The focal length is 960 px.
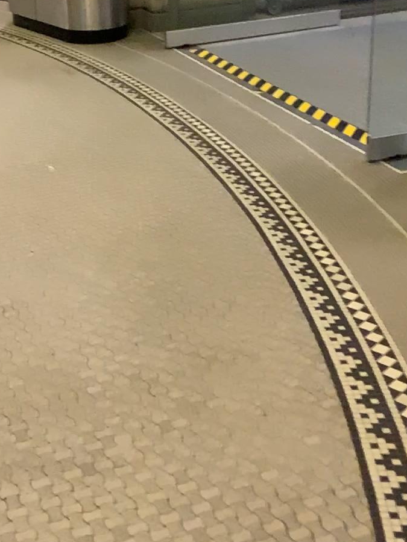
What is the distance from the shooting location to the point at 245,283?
10.6ft

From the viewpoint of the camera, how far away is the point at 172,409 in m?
2.60

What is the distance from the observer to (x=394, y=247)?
3450mm

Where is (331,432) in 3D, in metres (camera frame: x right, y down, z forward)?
(0.32, 0.40, 2.50)

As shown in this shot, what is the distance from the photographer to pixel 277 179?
402cm

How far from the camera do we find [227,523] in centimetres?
222

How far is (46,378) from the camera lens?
8.97 feet

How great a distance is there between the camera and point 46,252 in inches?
135

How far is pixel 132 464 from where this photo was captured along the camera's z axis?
2400 mm

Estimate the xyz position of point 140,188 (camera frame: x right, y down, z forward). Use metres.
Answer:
(-0.26, -0.34, 3.96)

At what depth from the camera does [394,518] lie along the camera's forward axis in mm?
2218

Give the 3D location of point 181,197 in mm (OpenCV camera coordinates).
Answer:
(-87, -296, 3868)
